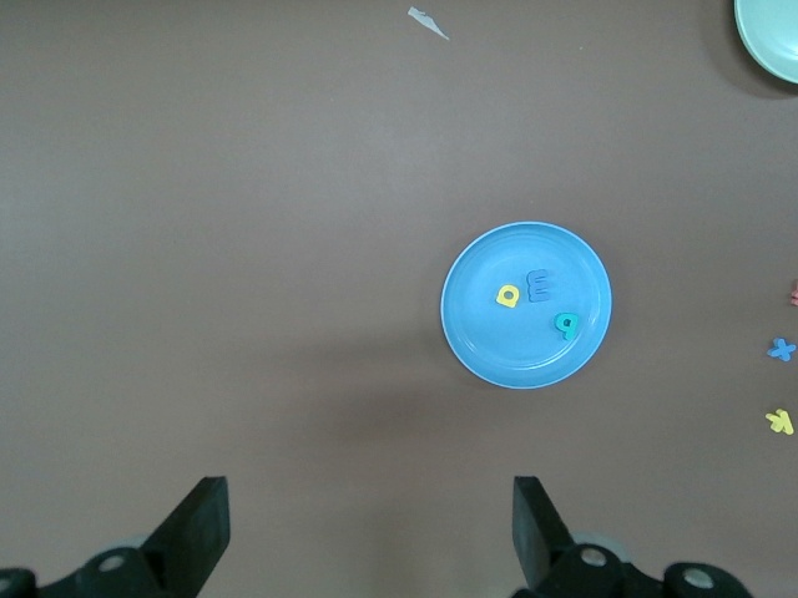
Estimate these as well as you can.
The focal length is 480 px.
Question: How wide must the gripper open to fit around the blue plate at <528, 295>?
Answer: Approximately 194mm.

